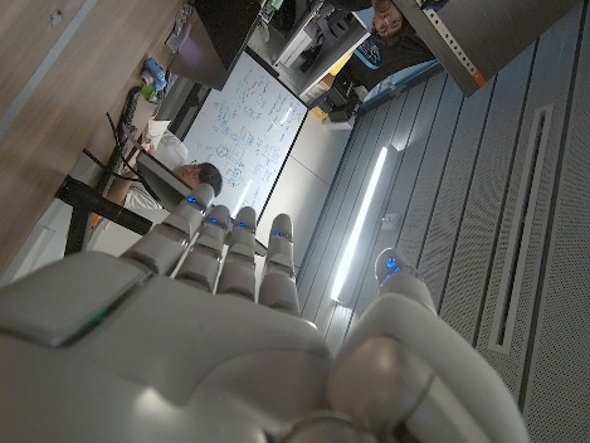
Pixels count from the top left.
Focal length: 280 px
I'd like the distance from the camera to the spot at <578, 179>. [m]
1.274 metres
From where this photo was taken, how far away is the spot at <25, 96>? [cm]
27.7 centimetres
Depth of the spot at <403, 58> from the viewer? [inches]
87.3 inches
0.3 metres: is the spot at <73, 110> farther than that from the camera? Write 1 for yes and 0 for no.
1
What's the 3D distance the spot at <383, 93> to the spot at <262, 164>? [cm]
148.5 centimetres
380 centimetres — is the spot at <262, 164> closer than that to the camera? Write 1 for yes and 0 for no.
1
